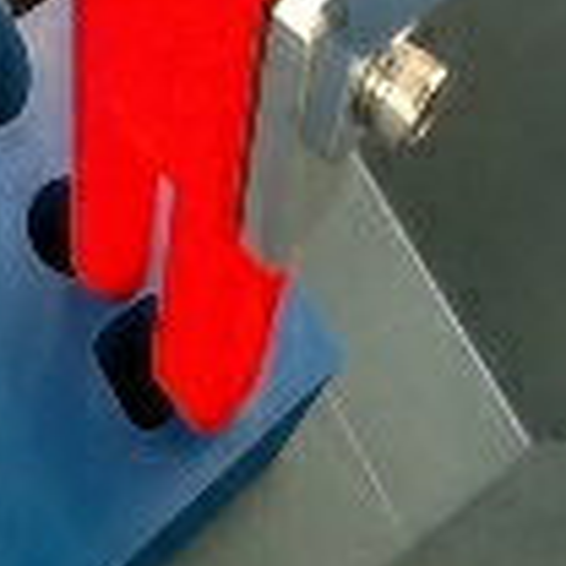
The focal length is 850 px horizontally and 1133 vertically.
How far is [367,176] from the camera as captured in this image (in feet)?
1.03

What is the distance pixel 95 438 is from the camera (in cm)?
18.8

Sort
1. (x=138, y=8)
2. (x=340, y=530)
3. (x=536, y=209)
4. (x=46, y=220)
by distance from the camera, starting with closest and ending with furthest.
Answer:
(x=138, y=8) → (x=46, y=220) → (x=340, y=530) → (x=536, y=209)

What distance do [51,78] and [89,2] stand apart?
0.08 meters

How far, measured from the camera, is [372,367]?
28.2cm

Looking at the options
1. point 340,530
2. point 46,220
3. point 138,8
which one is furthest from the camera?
point 340,530

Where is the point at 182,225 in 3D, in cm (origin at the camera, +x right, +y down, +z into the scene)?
(-1.8, -0.8, 15.3)

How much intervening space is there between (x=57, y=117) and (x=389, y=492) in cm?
13.0

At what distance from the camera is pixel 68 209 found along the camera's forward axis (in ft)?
0.72

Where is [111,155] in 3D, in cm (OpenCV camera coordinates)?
(-3.5, -1.9, 16.9)

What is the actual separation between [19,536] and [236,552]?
0.268 ft

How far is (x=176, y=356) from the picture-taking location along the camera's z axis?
173 mm

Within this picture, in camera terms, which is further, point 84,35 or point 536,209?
point 536,209

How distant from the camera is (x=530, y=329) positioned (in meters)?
0.29

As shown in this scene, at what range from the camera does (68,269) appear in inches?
9.03

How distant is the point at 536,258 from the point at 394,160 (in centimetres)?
5.4

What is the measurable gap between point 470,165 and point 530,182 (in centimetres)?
2.0

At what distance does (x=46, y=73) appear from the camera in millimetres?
222

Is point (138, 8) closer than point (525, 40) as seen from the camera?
Yes

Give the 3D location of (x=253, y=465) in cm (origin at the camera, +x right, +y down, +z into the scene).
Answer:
(-0.9, 3.6, 22.7)

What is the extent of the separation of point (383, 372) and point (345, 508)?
1.55 inches

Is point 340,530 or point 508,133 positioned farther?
point 508,133

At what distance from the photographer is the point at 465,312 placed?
0.983 ft
